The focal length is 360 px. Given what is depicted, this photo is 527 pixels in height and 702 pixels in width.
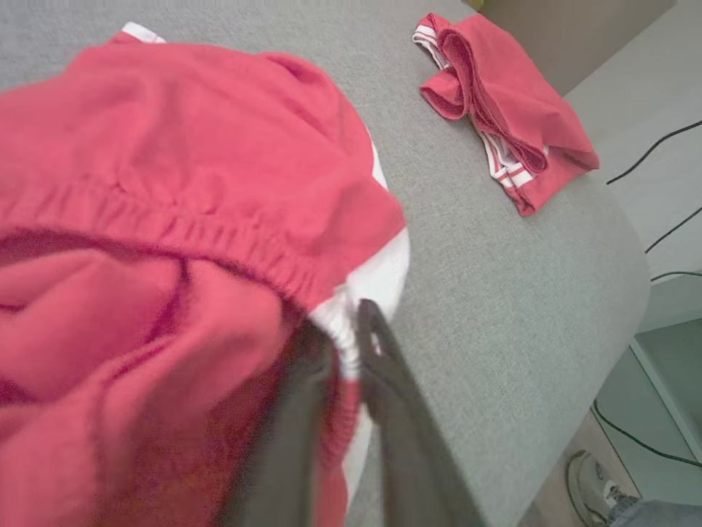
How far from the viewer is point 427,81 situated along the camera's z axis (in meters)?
0.289

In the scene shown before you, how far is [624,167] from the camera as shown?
808mm

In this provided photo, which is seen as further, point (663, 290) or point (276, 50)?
point (663, 290)

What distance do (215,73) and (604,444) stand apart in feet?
3.453

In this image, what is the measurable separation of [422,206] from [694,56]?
2.850ft

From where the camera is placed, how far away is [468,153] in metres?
0.291

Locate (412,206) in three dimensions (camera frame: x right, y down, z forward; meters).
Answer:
(0.039, -0.036, 0.229)

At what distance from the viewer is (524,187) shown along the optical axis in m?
0.288

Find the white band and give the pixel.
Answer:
[381, 279]

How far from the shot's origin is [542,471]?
0.232m

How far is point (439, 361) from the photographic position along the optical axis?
0.652 ft

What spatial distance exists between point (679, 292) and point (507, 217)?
68.0 cm

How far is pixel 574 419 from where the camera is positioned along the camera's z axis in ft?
0.878

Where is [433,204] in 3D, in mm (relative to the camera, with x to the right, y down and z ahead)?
(55, -39, 242)

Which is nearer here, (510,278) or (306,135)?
(306,135)

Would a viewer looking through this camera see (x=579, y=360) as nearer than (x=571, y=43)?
Yes

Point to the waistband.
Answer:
(190, 235)

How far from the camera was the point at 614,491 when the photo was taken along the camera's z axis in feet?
2.254

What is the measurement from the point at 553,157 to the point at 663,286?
1.947 ft
